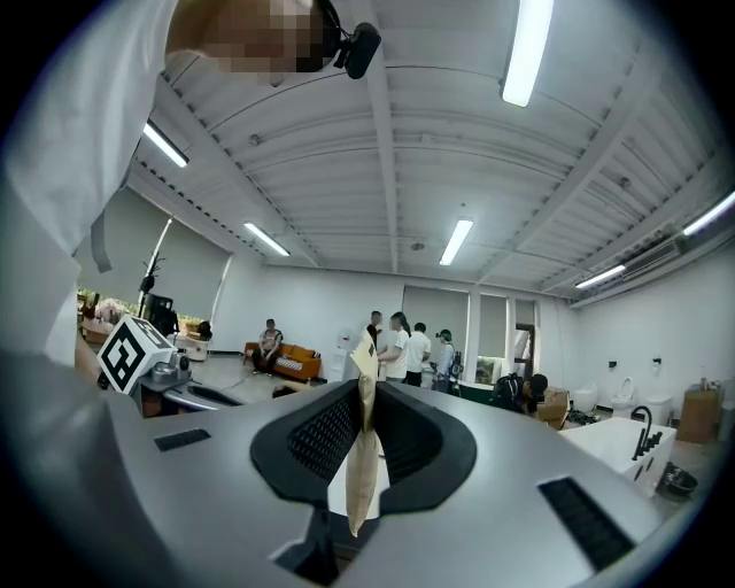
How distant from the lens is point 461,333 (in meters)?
3.52

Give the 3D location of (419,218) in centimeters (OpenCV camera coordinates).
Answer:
(72.5, -110.2, 228.8)

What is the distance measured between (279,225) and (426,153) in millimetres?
2440

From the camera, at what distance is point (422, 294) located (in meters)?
3.86

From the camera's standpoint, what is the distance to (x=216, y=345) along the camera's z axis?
3276mm

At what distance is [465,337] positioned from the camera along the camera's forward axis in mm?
3481

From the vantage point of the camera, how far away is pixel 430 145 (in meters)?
1.23

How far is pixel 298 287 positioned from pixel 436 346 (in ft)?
11.67

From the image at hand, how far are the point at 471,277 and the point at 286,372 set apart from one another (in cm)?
441.9

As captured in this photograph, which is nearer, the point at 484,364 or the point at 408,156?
the point at 408,156

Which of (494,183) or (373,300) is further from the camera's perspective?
(373,300)

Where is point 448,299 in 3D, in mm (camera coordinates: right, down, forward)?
(1825, 73, 3751)

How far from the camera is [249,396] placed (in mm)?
1951

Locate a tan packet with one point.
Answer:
(357, 459)

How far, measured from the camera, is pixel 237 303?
379.7 centimetres

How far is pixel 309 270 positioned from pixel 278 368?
2.42 metres

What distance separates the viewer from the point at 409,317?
3772mm

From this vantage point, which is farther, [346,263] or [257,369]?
[346,263]
